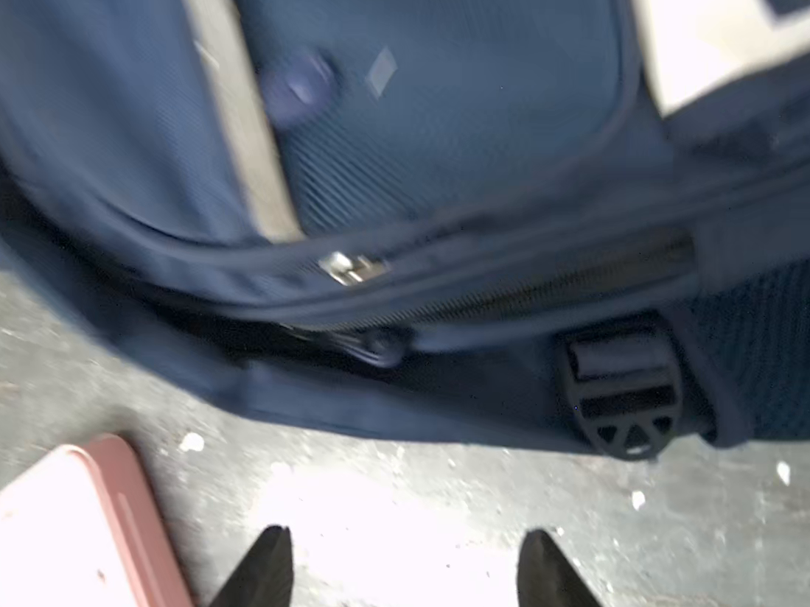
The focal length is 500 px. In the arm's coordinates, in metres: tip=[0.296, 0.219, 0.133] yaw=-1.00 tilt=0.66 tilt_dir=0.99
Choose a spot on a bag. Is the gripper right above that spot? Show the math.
Bag: at (385, 73)
Going straight down, the gripper lands at: (491, 429)
Gap right in the picture ≈ -0.012 m
Gap up in the picture ≈ 0.103 m
Picture right, in the arm's axes = (cos(yaw), sin(yaw)) = (cos(-1.00), sin(-1.00)) = (0.540, -0.841)
Picture up, in the arm's axes = (-sin(yaw), cos(yaw)) = (0.841, 0.540)
Move = gap right * picture right + gap up * picture up = -0.012 * (0.540, -0.841) + 0.103 * (0.841, 0.540) = (0.080, 0.066) m
New position = tip + move = (0.296, 0.219) + (0.080, 0.066) = (0.376, 0.285) m
Length of the move = sqrt(0.080^2 + 0.066^2) = 0.104 m
Lined up (within 0.02 m)? 0.104 >= 0.02, so no
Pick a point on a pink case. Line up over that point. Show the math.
Pink case: at (85, 588)
Going straight down, the gripper lands at: (491, 429)
Gap right in the picture ≈ -0.186 m
Gap up in the picture ≈ -0.072 m
Picture right, in the arm's axes = (cos(yaw), sin(yaw)) = (cos(-1.00), sin(-1.00)) = (0.540, -0.841)
Picture up, in the arm's axes = (-sin(yaw), cos(yaw)) = (0.841, 0.540)
Move = gap right * picture right + gap up * picture up = -0.186 * (0.540, -0.841) + (-0.072) * (0.841, 0.540) = (-0.161, 0.118) m
New position = tip + move = (0.296, 0.219) + (-0.161, 0.118) = (0.135, 0.337) m
Length of the move = sqrt((-0.161)^2 + 0.118^2) = 0.200 m
Lined up before the move (within 0.02 m)? 0.200 >= 0.02, so no
